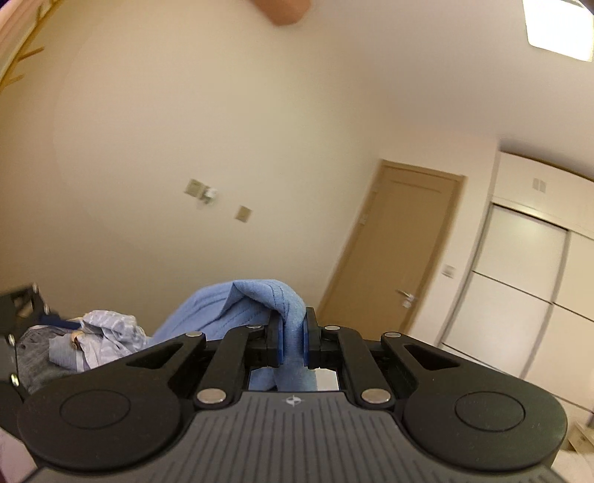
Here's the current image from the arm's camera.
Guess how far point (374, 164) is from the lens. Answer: Approx. 243.0 cm.
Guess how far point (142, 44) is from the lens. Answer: Approx. 86.3 cm.
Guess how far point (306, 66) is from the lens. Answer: Approx. 155.1 cm.
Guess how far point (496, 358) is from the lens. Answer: Approx. 161.9 cm.
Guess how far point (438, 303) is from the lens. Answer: Approx. 193.4 cm.
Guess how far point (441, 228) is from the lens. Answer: Approx. 204.2 cm.
